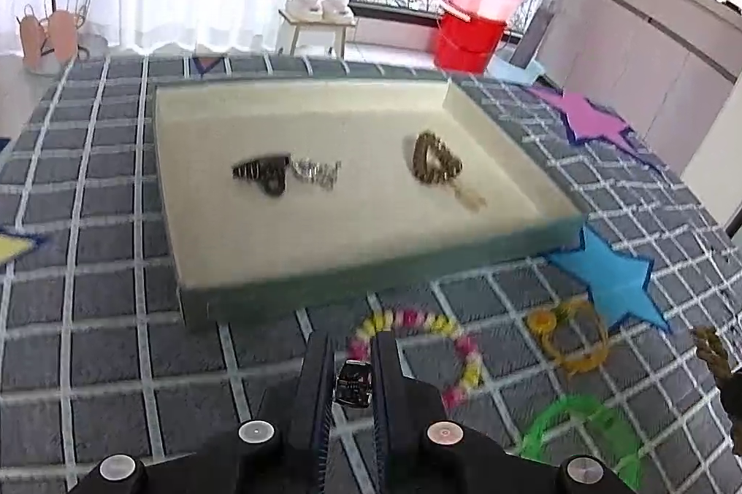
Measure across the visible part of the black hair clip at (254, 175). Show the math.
Actual size ≈ 3.7 cm
Endpoints: (233, 175), (285, 175)
Size in the image = 285 − 233 = 52 px
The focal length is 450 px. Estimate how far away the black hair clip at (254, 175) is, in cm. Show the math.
Distance from the camera = focal length × actual size ÷ size in the image = 450 × 3.7 ÷ 52 = 32.0 cm
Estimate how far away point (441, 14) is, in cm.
201.3
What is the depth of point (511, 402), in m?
0.22
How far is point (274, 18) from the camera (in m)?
1.75
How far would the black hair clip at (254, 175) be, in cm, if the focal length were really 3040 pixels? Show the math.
Distance from the camera = focal length × actual size ÷ size in the image = 3040 × 3.7 ÷ 52 = 216.3 cm
